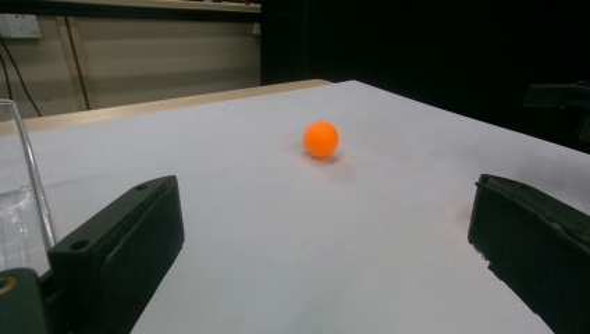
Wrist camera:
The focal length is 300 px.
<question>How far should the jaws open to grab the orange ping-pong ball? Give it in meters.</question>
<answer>0.04 meters.</answer>
